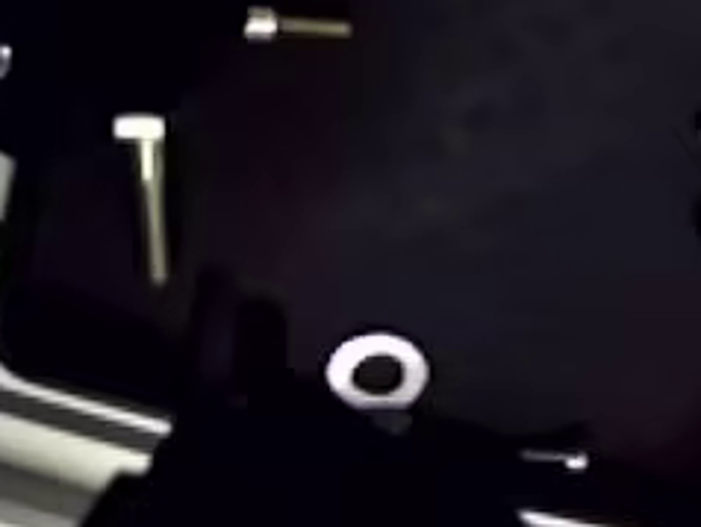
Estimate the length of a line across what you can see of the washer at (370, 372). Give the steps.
True size ≈ 2.5 cm
Edge pixels: (325, 372), (428, 372)
Size in pixels = 428 - 325 = 103 px
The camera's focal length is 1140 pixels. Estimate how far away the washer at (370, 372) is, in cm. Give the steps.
Distance from the camera = focal length * true size / size in pixels = 1140 * 2.5 / 103 = 27.7 cm
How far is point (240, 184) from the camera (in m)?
0.252
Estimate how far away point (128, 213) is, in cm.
25.7
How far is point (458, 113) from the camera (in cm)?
24.3
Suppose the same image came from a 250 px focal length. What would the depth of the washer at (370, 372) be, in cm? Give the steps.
Distance from the camera = focal length * true size / size in pixels = 250 * 2.5 / 103 = 6.1 cm
